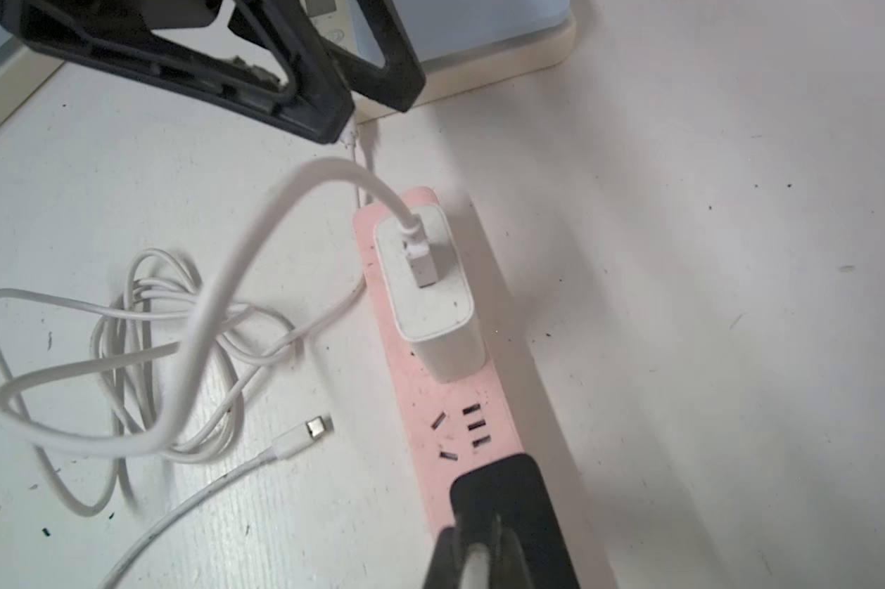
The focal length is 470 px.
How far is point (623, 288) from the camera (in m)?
0.240
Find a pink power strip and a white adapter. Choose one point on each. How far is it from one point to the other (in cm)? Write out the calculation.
Pink power strip: at (457, 418), depth ~ 19.6 cm
White adapter: at (434, 313), depth ~ 15.1 cm
Gap across the image ~ 4.3 cm
Depth gap = 19.6 - 15.1 = 4.5 cm
Distance = sqrt(gap across the image**2 + depth gap**2) = sqrt(4.3**2 + 4.5**2) = 6.2 cm
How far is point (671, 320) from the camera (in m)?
0.233
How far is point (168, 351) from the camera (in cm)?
24.5
